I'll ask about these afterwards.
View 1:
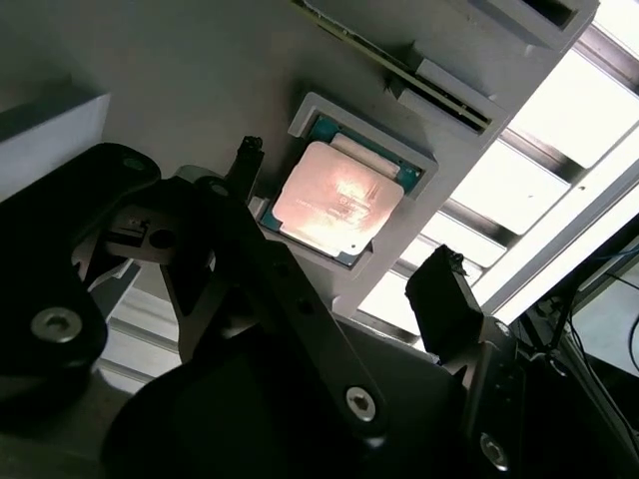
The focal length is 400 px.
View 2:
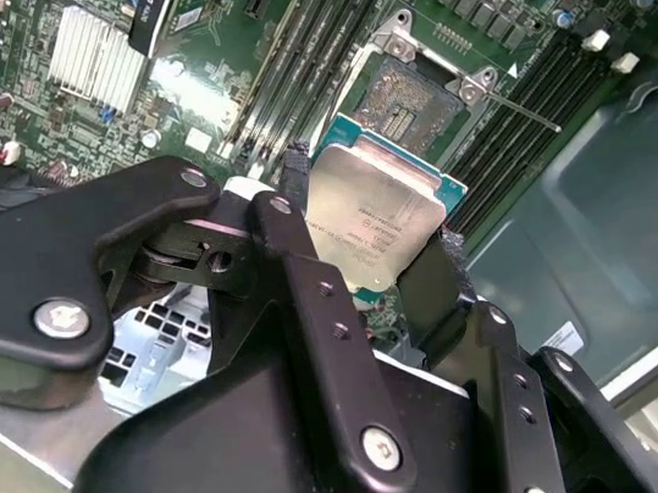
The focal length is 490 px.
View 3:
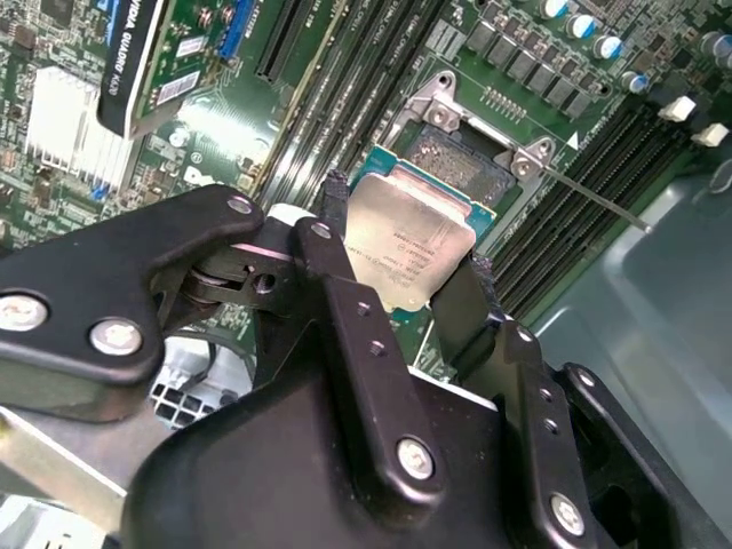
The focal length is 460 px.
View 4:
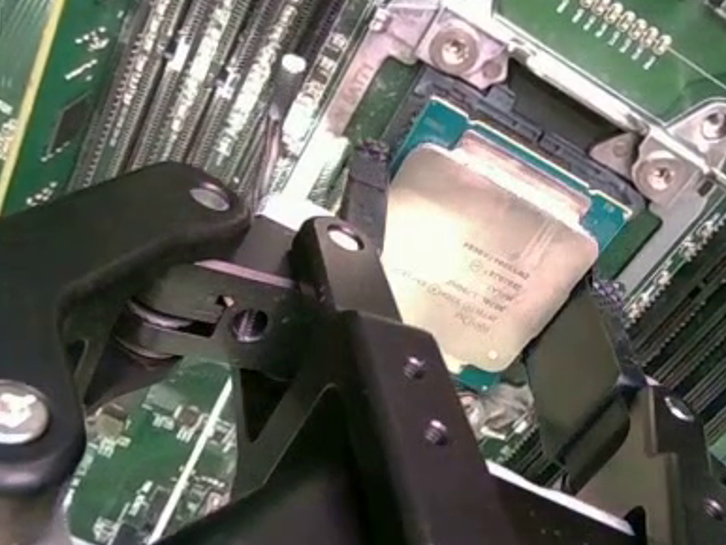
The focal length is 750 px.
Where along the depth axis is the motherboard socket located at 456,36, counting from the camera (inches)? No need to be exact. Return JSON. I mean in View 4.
{"answer_in": 5}
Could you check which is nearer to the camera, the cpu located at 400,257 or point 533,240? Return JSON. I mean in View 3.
{"answer": "cpu located at 400,257"}
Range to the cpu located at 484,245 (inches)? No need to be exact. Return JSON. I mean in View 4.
{"answer_in": 6}
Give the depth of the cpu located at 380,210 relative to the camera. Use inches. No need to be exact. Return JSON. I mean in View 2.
{"answer_in": 6}
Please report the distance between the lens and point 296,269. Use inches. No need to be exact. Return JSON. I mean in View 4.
{"answer_in": 4}
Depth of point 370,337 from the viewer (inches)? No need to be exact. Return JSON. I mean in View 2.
{"answer_in": 14}
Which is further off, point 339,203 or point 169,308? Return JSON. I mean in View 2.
{"answer": "point 169,308"}
